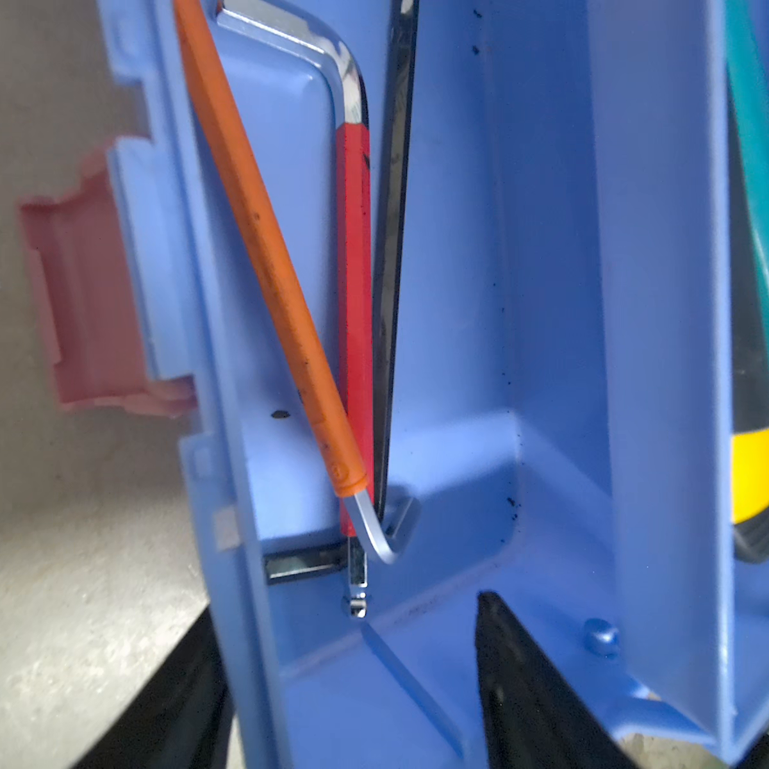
**Answer right or left: where is the orange-sleeved hex key at (273,254) relative to the thin black hex key at (395,266) in the photo?**
left

**The spot occupied by the red-sleeved hex key at (356,300) is where the thin black hex key at (395,266) needs to end up; what move in the camera's left/right, up/down and forward/back directions gets it there? Use cm.**
left 1.3 centimeters, then down 1.2 centimeters, then back 0.9 centimeters

